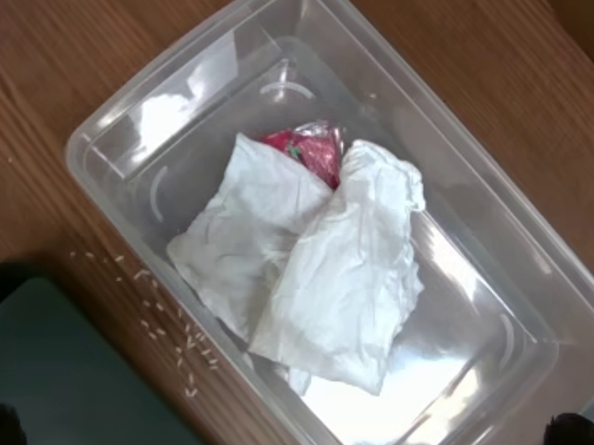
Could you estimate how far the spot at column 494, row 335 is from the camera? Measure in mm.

It's 406mm away.

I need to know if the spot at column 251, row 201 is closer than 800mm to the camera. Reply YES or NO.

YES

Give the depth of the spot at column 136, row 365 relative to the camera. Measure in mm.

The camera is 380mm from the spot at column 136, row 365.

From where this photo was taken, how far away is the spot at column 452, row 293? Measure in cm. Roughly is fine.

41cm.

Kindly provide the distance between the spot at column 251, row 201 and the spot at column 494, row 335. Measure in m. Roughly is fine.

Just about 0.21m.

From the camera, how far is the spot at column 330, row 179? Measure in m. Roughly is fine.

Somewhere near 0.39m.

